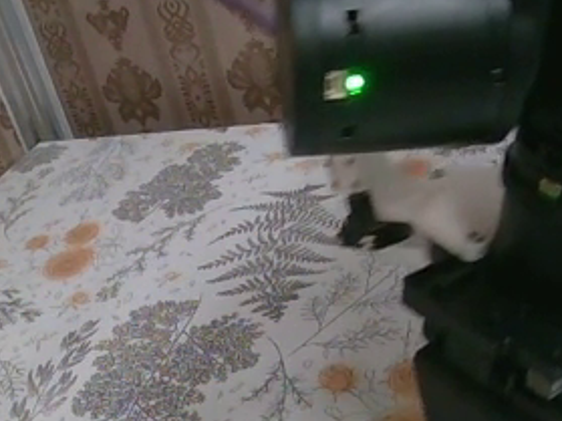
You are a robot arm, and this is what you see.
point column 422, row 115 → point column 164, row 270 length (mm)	347
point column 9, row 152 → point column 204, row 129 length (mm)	236
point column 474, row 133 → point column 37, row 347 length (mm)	352
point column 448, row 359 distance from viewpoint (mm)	282
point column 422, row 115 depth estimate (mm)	207
